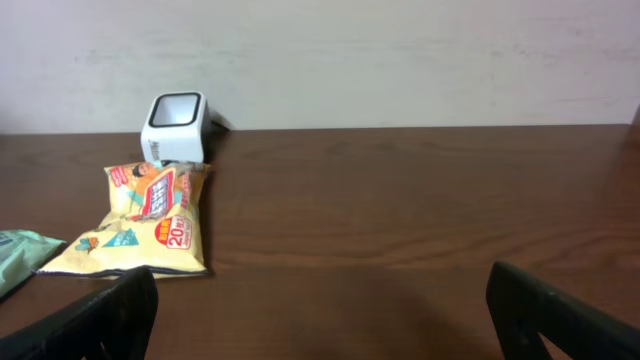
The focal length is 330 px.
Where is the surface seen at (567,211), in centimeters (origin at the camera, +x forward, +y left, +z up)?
(37.5, -29.2, -3.9)

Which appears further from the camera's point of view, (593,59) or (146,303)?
(593,59)

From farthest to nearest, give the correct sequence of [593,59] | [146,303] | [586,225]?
[593,59] → [586,225] → [146,303]

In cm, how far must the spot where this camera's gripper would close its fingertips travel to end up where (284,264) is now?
23.3

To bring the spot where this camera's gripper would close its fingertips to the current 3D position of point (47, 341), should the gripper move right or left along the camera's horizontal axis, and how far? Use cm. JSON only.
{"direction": "left", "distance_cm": 4.8}

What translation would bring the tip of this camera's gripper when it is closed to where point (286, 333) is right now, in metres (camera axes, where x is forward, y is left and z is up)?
(0.161, 0.024, -0.088)

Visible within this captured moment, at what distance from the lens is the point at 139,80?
0.58 meters

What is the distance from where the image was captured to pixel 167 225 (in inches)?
12.10

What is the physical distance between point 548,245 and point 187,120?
0.49 meters

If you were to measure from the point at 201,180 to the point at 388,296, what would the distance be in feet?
0.90

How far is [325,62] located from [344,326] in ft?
1.43

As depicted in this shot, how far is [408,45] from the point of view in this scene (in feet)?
1.77

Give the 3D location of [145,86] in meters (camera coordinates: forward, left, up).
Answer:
(0.582, 0.310, 0.166)

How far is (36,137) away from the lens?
622mm

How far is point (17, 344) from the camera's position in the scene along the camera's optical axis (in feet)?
0.18

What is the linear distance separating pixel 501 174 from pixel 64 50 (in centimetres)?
73.3

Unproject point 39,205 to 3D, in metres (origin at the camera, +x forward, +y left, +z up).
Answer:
(0.425, 0.367, -0.036)

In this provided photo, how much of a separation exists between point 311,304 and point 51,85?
63.2cm

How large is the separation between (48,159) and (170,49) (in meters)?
0.28

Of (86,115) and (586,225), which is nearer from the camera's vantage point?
(586,225)

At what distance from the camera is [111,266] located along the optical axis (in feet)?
0.91

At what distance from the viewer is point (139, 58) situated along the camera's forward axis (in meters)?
0.56

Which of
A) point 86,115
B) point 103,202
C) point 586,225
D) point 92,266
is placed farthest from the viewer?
point 86,115

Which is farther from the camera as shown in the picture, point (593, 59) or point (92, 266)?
point (593, 59)

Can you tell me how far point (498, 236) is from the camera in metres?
0.34

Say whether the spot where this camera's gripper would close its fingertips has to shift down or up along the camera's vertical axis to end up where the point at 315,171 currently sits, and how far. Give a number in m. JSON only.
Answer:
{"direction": "up", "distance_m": 0.045}

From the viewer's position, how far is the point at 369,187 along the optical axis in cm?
43.5
